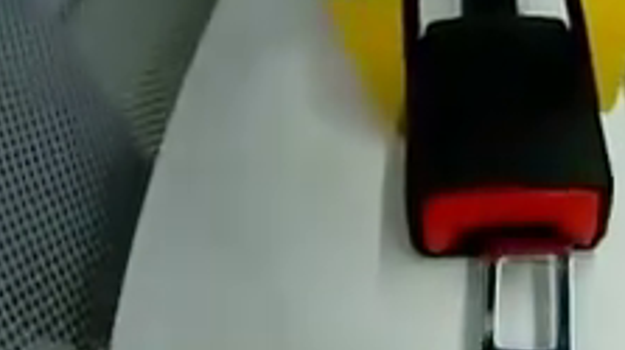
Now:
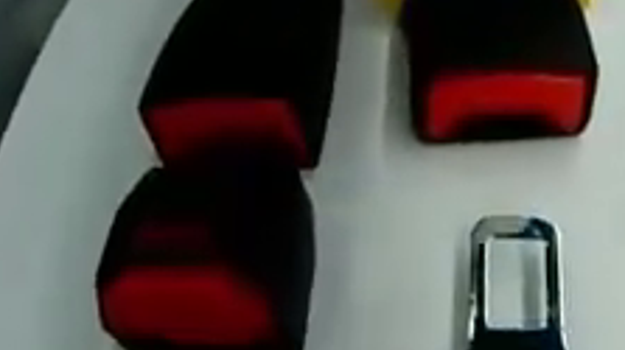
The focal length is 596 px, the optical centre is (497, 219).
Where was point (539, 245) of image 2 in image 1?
moved
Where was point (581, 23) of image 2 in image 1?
moved
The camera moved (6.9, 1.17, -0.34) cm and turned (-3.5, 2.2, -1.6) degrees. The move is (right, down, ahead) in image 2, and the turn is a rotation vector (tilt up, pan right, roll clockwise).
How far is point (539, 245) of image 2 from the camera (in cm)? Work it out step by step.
Same point in image 1: it moved, so can't triangulate
Depth by eye ≈ 15.7 cm
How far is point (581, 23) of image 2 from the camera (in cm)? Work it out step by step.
Same point in image 1: it moved, so can't triangulate
Depth by eye ≈ 16.4 cm
